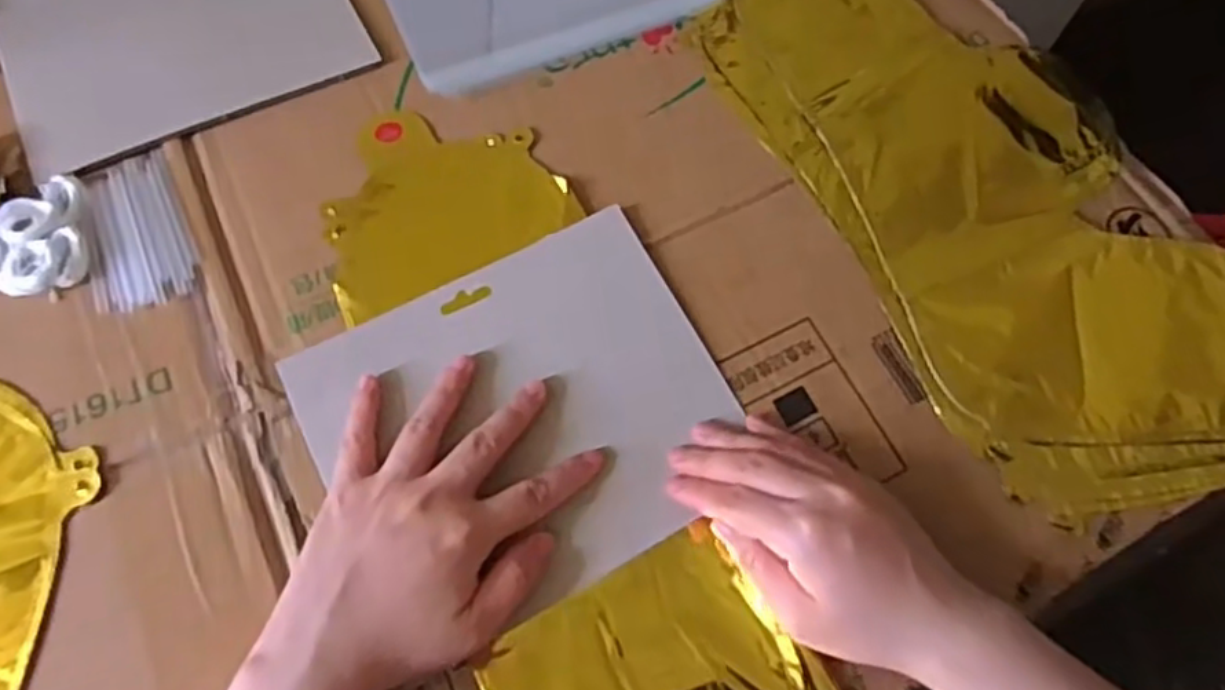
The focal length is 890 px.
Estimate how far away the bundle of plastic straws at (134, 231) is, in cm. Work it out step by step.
Endpoints: (143, 153), (143, 308)
Physical size ~ 8.2 cm
Size in pixels = 308 - 153 = 155 px
Depth = focal length * physical size / size in pixels = 890 * 8.2 / 155 = 47.1 cm
